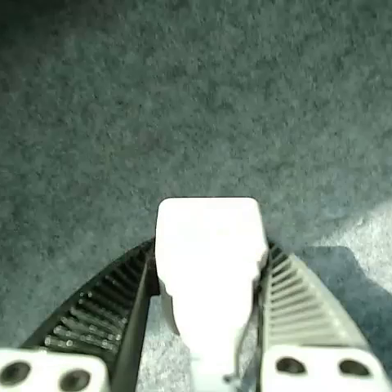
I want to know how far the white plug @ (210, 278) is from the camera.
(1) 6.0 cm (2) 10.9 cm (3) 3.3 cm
2
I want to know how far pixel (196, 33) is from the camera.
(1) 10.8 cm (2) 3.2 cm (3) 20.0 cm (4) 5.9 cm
3
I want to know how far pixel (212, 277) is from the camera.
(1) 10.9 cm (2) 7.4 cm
1
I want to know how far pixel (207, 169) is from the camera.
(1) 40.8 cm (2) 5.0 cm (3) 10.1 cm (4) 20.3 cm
4
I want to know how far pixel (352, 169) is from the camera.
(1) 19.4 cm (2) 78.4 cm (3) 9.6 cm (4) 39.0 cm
1
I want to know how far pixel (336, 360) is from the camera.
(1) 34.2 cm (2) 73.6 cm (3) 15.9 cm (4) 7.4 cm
4
